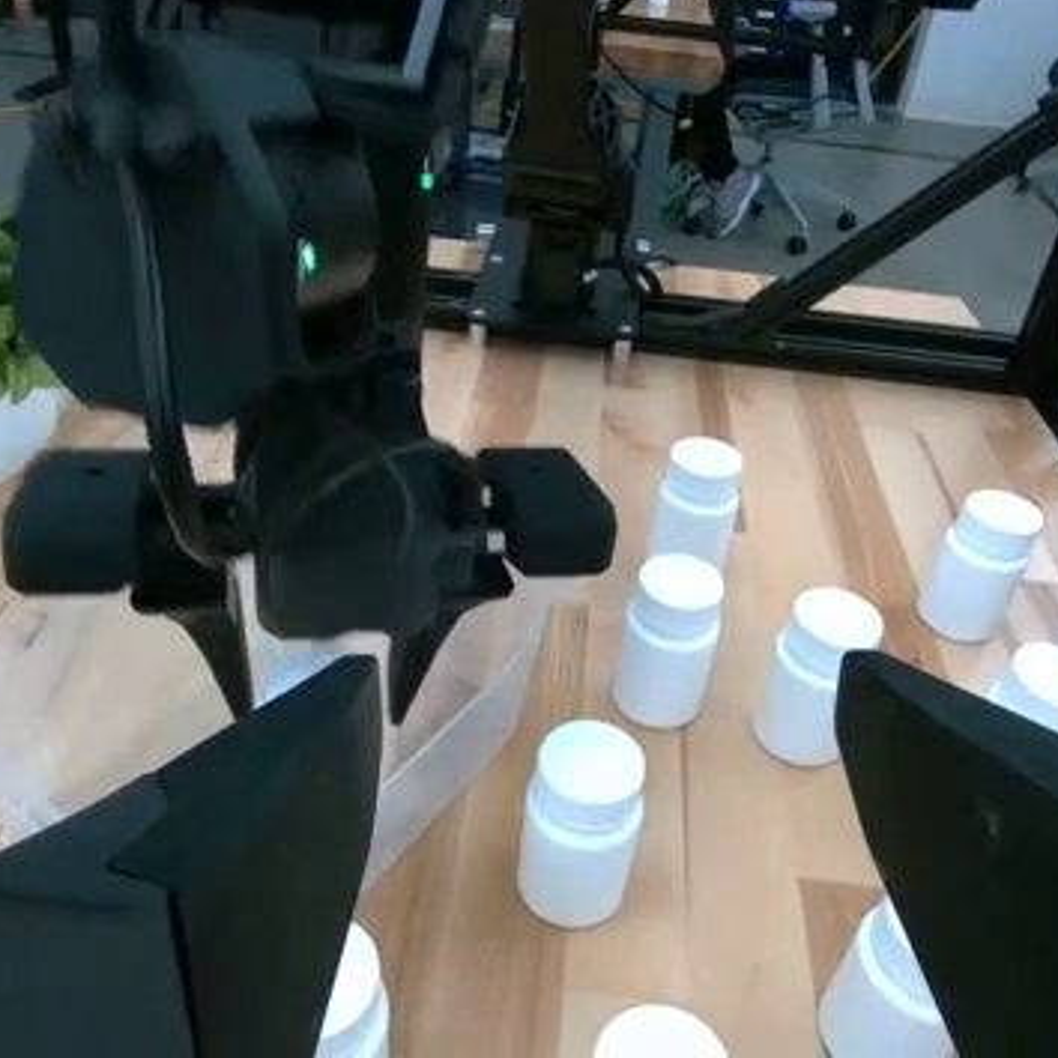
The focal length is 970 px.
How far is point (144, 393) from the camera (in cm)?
19.8
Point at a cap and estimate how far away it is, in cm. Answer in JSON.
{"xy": [999, 521], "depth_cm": 45.9}
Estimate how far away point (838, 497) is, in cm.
59.7
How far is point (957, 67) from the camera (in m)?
3.965
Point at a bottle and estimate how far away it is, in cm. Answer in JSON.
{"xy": [590, 778], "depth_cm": 31.4}
